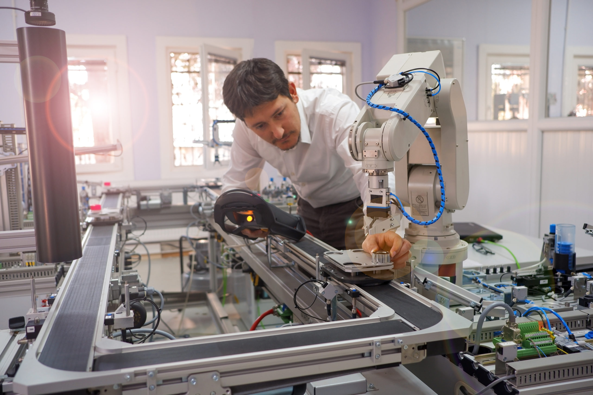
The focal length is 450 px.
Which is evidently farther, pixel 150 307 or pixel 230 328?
pixel 150 307

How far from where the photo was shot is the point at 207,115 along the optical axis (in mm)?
4609

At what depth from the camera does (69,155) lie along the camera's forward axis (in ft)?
3.28

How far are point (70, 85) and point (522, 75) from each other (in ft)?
16.3

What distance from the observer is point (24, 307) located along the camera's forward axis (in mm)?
1841

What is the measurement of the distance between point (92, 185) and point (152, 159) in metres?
2.03

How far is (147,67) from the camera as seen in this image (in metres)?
5.32

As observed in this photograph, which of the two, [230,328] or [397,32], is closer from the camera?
[230,328]

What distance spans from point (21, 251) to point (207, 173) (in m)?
4.10

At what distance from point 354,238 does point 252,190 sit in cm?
60

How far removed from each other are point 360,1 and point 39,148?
5.99 m

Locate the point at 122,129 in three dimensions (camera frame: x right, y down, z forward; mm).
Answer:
(-2061, -813, 5312)

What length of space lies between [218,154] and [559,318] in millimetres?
3950

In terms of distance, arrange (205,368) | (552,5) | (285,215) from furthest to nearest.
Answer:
(552,5) → (285,215) → (205,368)

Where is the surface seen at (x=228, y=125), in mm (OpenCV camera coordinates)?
(-812, -858, 5371)

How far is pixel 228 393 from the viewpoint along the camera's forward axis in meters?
0.77

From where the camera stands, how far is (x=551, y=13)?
11.6 feet

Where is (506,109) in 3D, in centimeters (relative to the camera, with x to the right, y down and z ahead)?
(206, -86, 439)

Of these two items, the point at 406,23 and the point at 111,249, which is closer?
the point at 111,249

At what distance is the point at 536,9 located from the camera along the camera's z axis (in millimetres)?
3570

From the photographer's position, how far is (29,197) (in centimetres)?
303

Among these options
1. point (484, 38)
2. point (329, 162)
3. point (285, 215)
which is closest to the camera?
point (285, 215)

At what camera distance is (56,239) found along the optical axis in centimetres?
101
